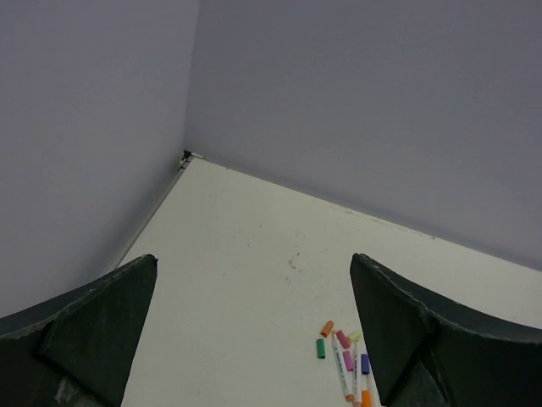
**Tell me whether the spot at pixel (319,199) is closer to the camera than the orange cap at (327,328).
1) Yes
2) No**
2

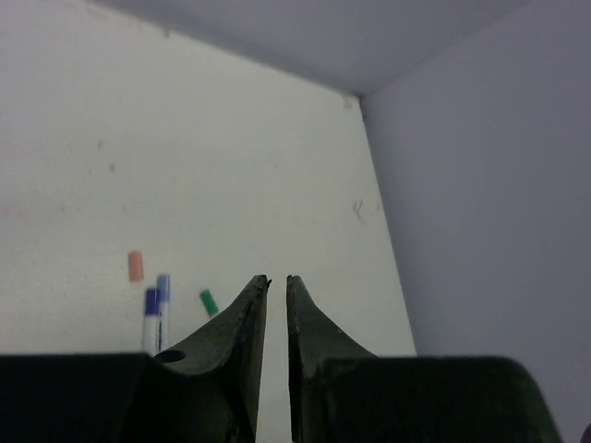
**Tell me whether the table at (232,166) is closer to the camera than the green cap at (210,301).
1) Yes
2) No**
2

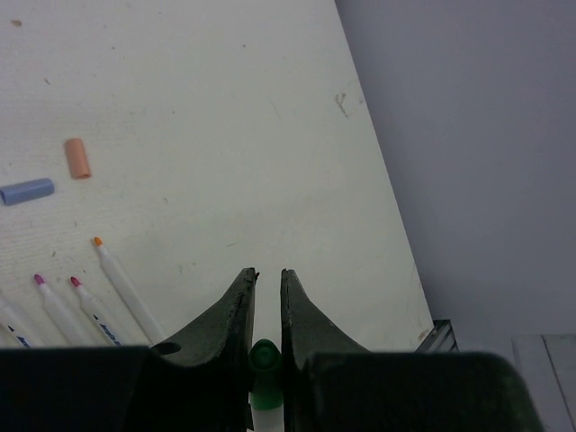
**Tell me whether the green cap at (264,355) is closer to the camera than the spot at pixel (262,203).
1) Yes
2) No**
1

